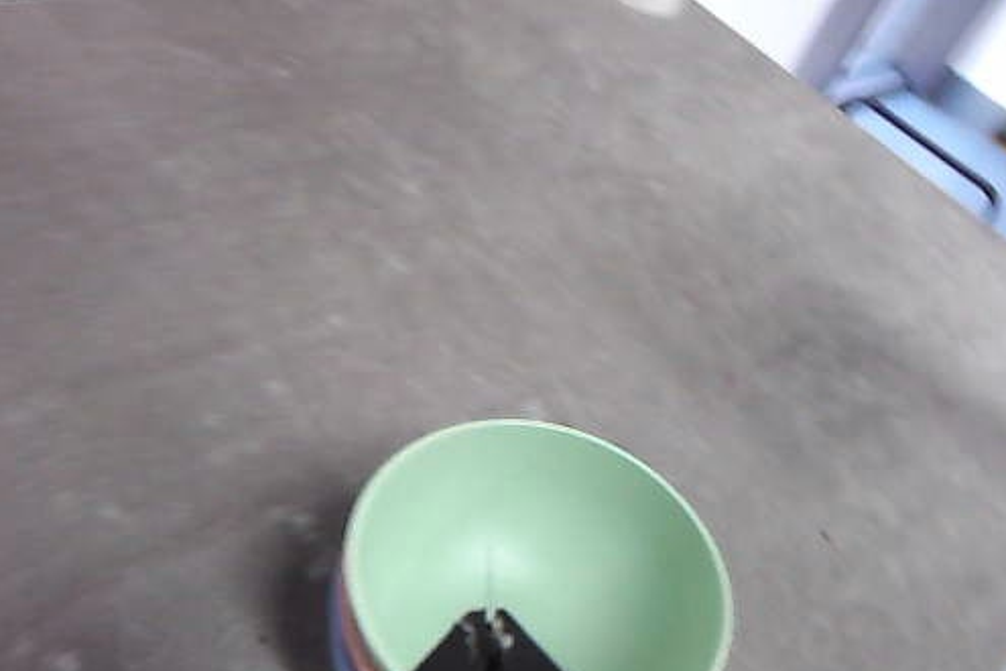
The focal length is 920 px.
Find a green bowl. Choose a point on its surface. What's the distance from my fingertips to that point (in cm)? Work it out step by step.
Where the fingertips would meet: at (486, 641), depth ≈ 13.3 cm
Green bowl: at (533, 519), depth ≈ 43.1 cm
Ahead = object depth − fingertip depth = 43.1 − 13.3 = 29.8 cm
Right of the fingertips ≈ 2.2 cm
Down from the fingertips ≈ 0.3 cm
Straight-line distance = √(ahead² + right² + down²) = √(29.8² + 2.2² + 0.3²) = 29.9 cm
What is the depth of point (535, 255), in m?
0.68
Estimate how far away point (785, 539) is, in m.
0.56
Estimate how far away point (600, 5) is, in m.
1.00
